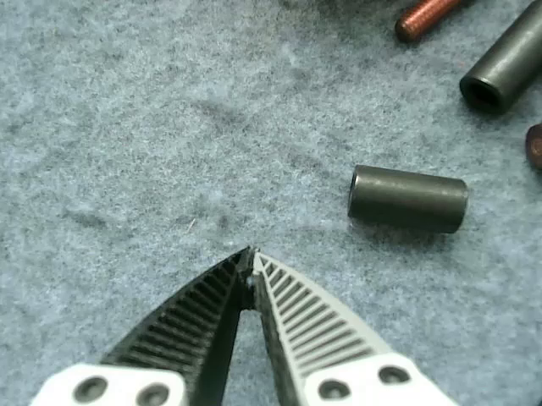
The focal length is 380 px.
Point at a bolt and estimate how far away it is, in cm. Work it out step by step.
Location: (533, 143)
Edge pixels: (533, 126), (533, 166)
Size in the image = 166 − 126 = 40 px
True size ≈ 1.4 cm
Depth = focal length × true size ÷ size in the image = 380 × 1.4 ÷ 40 = 13.3 cm
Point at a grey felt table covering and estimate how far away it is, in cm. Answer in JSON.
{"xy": [179, 133], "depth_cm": 14.8}
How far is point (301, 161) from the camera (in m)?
0.140
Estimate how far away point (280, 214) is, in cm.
13.9
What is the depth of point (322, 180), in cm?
13.8
